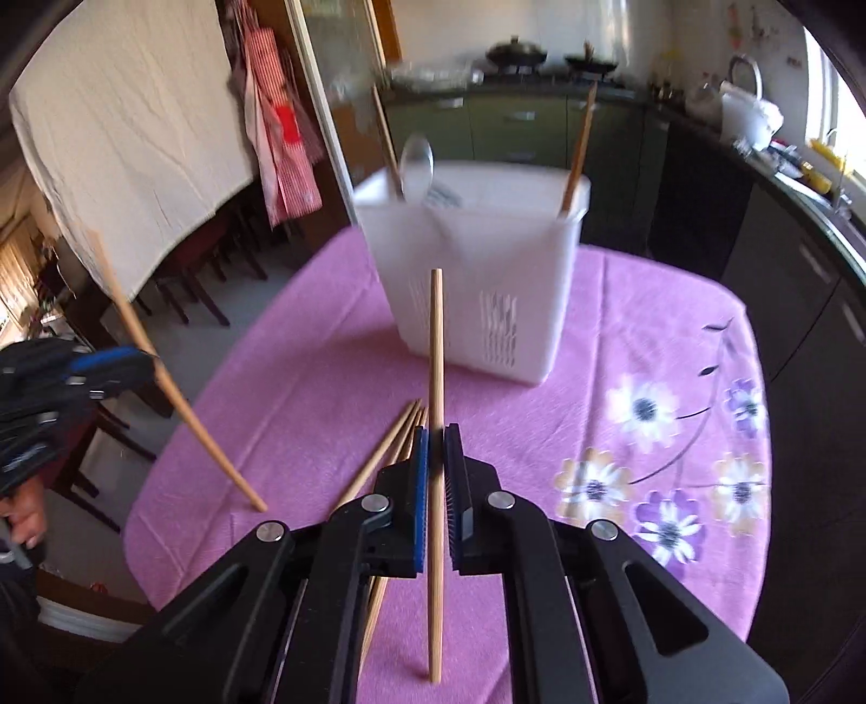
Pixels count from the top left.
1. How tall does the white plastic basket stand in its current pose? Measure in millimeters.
152
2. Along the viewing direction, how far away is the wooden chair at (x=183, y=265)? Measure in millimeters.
1233
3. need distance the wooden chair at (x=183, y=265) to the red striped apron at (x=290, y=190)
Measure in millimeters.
739
